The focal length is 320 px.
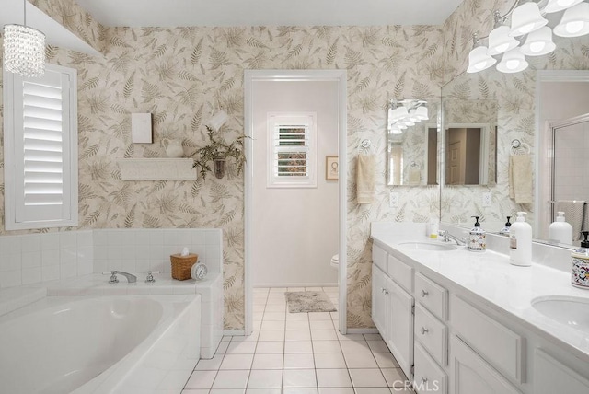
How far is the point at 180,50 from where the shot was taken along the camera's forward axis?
2639mm

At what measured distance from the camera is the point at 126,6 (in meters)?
2.36

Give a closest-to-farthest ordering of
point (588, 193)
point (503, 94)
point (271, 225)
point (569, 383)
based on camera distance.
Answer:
point (569, 383) → point (588, 193) → point (503, 94) → point (271, 225)

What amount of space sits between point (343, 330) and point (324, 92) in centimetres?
275

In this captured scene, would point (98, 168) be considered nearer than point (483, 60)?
No

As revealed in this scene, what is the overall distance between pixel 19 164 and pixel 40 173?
136 millimetres

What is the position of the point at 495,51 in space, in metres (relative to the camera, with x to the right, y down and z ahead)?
(1.16, -0.84, 1.83)

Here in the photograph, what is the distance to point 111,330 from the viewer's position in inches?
81.4

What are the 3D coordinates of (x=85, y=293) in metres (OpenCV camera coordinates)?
(-1.50, 0.69, 2.27)

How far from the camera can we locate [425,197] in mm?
2709

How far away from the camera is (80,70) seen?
8.46 feet

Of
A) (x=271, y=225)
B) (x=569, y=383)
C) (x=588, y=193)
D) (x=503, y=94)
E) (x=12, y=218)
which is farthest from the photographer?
(x=271, y=225)

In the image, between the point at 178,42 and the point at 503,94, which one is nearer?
the point at 503,94

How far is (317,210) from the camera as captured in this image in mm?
3996

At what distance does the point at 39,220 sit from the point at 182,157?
1.14 meters

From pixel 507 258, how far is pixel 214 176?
83.6 inches

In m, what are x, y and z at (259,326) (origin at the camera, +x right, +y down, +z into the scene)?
(-0.31, 1.17, 2.87)

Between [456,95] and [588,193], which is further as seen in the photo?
[456,95]

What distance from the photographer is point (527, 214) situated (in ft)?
5.51

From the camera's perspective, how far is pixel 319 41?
2660 millimetres

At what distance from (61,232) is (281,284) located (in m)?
2.41

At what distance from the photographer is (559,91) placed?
1.48 m

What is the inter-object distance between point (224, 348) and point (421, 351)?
1514mm
